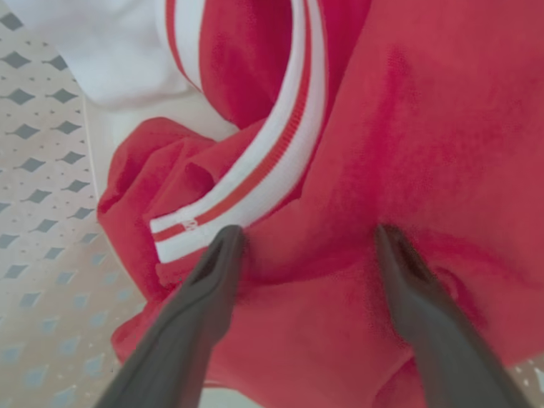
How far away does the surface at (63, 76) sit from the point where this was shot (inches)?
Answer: 5.9 in.
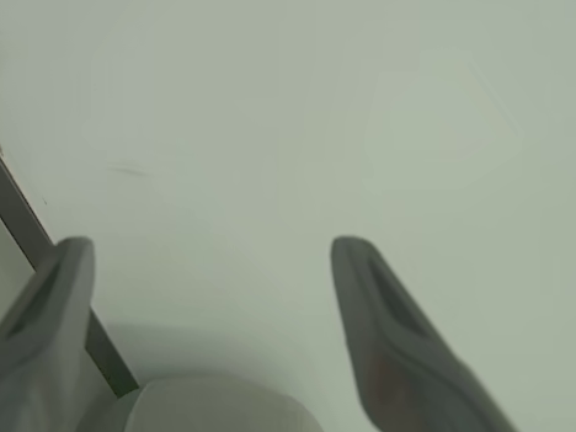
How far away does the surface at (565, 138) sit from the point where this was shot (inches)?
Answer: 23.3 in.
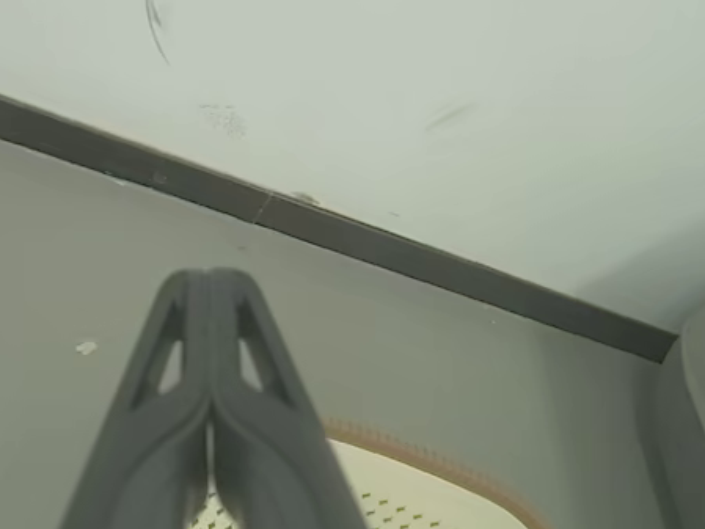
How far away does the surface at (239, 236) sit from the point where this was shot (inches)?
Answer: 28.3 in.
